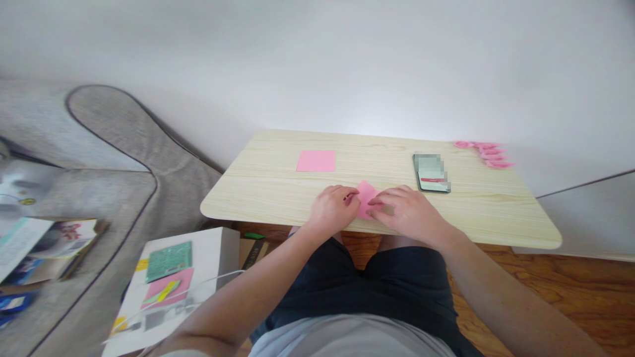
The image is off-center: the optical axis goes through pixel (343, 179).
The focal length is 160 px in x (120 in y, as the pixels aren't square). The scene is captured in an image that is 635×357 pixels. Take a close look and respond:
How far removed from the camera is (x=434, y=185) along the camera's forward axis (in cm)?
38.9

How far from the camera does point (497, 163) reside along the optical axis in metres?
0.45

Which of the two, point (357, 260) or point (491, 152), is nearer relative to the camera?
point (491, 152)

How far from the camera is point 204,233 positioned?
1.882ft

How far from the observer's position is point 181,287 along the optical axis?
46.8 centimetres

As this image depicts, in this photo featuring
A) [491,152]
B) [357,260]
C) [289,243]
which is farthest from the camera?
[357,260]

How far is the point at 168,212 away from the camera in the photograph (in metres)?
0.59

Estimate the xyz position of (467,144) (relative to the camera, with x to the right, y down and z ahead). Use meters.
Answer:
(0.393, -0.147, 0.500)

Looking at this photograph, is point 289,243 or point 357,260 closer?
point 289,243

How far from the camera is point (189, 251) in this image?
0.53 metres

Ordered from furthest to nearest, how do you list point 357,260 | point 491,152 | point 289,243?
point 357,260
point 491,152
point 289,243

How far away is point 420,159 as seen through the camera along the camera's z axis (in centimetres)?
44.3

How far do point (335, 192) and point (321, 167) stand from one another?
0.16m

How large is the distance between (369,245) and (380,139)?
2.715 feet

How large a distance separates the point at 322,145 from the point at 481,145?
0.49 m

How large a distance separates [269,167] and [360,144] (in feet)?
0.92

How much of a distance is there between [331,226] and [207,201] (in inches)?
12.35

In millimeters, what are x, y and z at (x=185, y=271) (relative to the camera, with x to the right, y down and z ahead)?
(-509, 394, 505)

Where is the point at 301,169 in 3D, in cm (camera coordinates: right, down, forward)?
(-11.4, -3.6, 42.6)

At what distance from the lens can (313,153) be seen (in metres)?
0.46

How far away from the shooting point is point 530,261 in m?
0.96

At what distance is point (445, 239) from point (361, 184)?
208 millimetres
